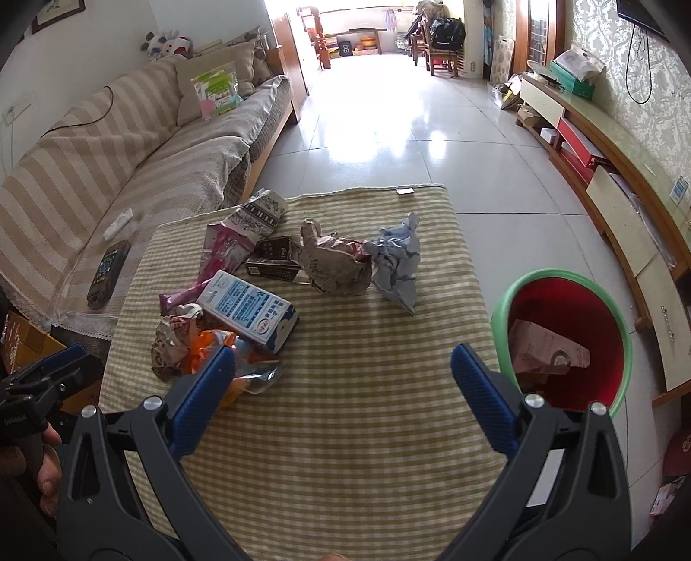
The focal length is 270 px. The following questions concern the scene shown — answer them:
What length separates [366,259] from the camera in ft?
0.908

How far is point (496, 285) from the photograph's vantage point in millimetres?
749

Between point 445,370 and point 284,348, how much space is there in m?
0.165

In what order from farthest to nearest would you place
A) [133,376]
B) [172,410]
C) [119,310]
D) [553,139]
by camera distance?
[553,139], [119,310], [133,376], [172,410]

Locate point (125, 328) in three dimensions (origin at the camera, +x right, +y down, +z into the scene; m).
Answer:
(-0.352, 0.093, 0.312)

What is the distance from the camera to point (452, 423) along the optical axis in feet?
0.653

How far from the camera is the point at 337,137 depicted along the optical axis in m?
1.414

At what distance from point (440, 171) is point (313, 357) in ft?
3.637

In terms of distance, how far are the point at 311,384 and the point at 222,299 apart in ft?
0.431

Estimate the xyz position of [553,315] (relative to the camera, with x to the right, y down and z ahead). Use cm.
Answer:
(33.7, 7.2, 32.6)

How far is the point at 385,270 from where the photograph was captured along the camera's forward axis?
254mm

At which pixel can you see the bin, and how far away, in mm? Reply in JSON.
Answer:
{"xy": [501, 311], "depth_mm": 266}

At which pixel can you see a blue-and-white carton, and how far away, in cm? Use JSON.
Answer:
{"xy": [248, 309], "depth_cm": 25.8}

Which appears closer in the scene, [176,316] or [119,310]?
[176,316]

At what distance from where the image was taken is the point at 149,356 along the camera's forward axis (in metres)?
0.280

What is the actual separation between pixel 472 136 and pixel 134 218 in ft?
5.416

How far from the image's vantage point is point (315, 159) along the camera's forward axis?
1297 mm

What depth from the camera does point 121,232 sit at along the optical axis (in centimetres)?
58.8
